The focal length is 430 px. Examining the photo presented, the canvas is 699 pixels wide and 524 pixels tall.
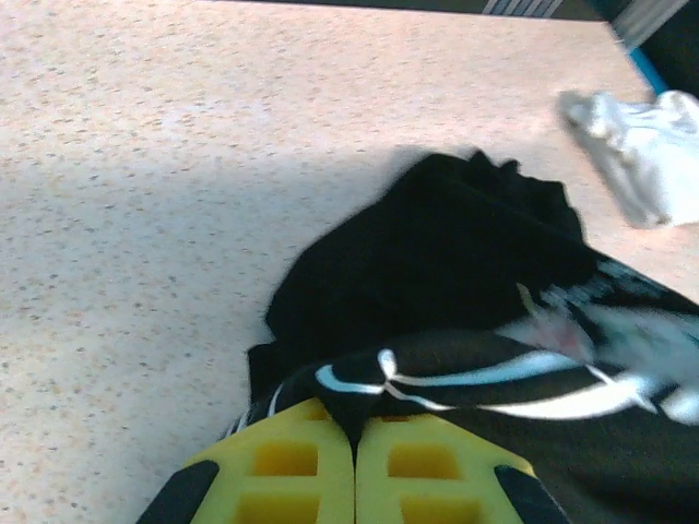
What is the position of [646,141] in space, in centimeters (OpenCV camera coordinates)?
(31.1, -12.6, 44.1)

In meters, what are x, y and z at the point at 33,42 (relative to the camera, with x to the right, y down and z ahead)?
(-0.238, -0.165, 0.317)

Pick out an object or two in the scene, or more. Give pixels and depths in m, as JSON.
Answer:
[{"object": "t-shirt", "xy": [437, 274], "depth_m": 0.321}]

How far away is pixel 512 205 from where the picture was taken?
1.240 feet

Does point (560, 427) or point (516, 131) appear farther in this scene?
point (516, 131)

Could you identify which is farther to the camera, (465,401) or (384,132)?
(384,132)

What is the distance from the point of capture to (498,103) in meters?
0.469

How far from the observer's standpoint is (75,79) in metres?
0.316

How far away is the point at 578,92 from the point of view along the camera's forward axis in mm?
531

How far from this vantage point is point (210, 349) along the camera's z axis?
270mm

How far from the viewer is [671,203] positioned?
43.2 cm

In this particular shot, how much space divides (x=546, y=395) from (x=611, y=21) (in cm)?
76.2

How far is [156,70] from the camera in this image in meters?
0.342

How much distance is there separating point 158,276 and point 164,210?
0.164 ft

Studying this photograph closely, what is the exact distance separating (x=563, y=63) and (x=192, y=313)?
550 millimetres

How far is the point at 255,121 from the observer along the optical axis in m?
0.353

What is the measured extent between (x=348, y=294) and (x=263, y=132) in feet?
0.511

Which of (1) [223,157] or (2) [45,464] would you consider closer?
(2) [45,464]
